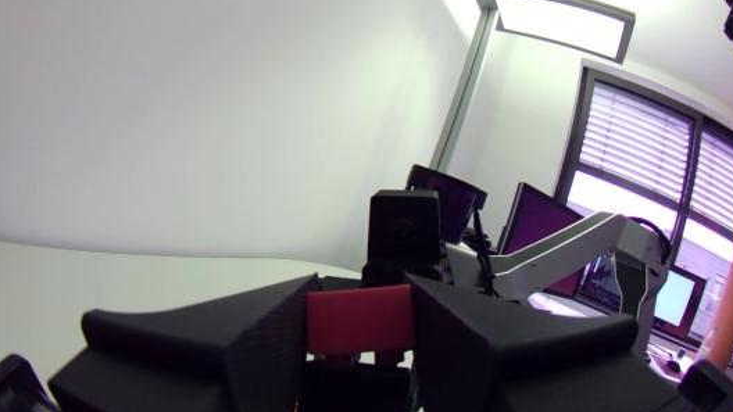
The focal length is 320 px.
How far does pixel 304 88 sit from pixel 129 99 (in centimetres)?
46.4

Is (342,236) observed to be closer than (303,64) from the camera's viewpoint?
No

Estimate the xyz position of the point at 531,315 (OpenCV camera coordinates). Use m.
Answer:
(0.032, 0.021, 0.053)

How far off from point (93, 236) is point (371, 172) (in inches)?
36.47

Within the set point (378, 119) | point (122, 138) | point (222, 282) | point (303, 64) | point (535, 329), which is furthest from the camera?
point (378, 119)

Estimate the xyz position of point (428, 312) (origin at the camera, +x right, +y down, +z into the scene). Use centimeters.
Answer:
(1.6, 2.7, 7.5)

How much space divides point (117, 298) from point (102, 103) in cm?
36.0

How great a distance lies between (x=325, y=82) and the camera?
2.783 feet

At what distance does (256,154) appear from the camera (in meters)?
0.76

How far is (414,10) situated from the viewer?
1.03 metres

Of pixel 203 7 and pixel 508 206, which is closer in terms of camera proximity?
pixel 203 7

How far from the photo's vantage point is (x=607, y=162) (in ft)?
6.03

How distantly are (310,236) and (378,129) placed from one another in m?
0.45

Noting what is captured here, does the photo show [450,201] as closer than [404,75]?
Yes

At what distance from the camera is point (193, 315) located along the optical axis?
5.3 centimetres

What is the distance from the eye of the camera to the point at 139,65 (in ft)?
1.47

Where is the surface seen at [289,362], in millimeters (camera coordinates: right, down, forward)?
(-20, 41, 74)

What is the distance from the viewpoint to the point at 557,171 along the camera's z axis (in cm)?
194.3

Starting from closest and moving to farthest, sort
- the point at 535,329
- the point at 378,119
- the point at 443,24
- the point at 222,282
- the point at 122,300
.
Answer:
the point at 535,329, the point at 122,300, the point at 222,282, the point at 378,119, the point at 443,24

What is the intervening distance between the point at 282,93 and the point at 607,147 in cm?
231.2

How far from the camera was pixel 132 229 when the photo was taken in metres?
0.55

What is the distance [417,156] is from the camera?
1.39 meters

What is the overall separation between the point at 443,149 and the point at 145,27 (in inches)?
37.94
